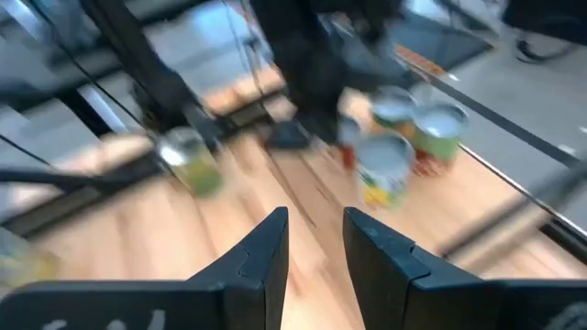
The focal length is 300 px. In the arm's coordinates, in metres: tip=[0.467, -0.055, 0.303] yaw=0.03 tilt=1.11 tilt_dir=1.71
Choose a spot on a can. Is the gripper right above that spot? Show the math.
Can: at (443, 119)
Going straight down, the gripper lands: below the picture
Gap right in the picture ≈ 0.147 m
Gap up in the picture ≈ 0.234 m
Picture right, in the arm's axes = (cos(yaw), sin(yaw)) = (cos(0.03), sin(0.03)) = (1.000, 0.030)
Picture up, in the arm's axes = (-sin(yaw), cos(yaw)) = (-0.030, 1.000)
Move = gap right × picture right + gap up × picture up = 0.147 × (1.000, 0.030) + 0.234 × (-0.030, 1.000) = (0.140, 0.238) m
Goal = tip + move = (0.467, -0.055) + (0.140, 0.238) = (0.607, 0.183) m
Length of the move = √(0.140² + 0.238²) = 0.276 m
Lined up (within 0.02 m)? 0.276 ≥ 0.02, so no
